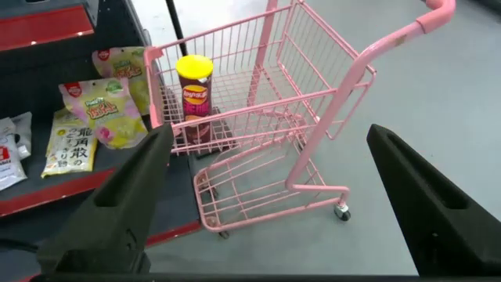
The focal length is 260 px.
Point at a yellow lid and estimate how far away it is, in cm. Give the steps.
Pixel: (193, 65)
Edges: (176, 66), (212, 66)
Apparent size = 212 - 176 = 36 px
Actual size ≈ 6.7 cm
Distance from the camera = focal length · actual size / apparent size = 260 · 6.7 / 36 = 48.4 cm
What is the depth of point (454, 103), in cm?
157.1
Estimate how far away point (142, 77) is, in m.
0.764
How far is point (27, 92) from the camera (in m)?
0.773
